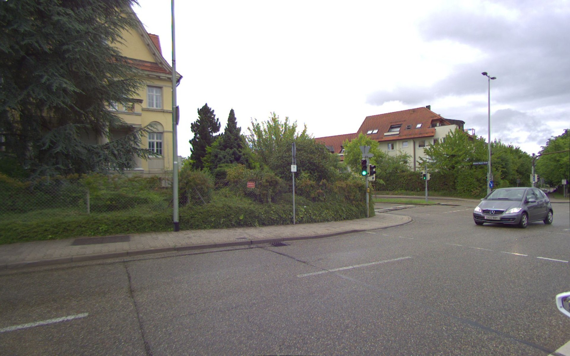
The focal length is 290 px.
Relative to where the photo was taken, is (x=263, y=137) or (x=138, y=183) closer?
(x=138, y=183)

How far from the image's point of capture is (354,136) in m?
49.7

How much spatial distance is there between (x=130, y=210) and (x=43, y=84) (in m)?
4.34

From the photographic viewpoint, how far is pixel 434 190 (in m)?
38.5

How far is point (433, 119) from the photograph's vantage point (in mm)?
48134

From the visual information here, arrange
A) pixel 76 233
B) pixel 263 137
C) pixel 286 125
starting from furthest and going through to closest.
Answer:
pixel 286 125 → pixel 263 137 → pixel 76 233

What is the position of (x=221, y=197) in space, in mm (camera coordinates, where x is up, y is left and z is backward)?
(-687, 2697, -11914)

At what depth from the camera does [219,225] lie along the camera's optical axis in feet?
31.7

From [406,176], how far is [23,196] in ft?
134

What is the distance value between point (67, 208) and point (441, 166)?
41.0 meters

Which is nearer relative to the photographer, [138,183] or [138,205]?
[138,205]

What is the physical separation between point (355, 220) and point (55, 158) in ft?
38.7

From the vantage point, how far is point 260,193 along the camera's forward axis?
11389 mm

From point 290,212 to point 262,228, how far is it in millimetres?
1945

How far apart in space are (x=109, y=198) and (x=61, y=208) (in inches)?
50.7

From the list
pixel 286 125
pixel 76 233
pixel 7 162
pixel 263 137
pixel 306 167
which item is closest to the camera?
pixel 76 233

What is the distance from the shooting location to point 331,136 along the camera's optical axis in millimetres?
63839

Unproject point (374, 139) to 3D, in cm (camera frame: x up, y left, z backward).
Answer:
(631, -1415, -4725)

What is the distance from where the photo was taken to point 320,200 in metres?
13.1

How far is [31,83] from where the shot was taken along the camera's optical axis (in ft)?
27.0

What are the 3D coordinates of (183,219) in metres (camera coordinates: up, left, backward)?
(-1.19, 3.28, -9.19)

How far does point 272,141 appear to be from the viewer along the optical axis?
17.4 meters
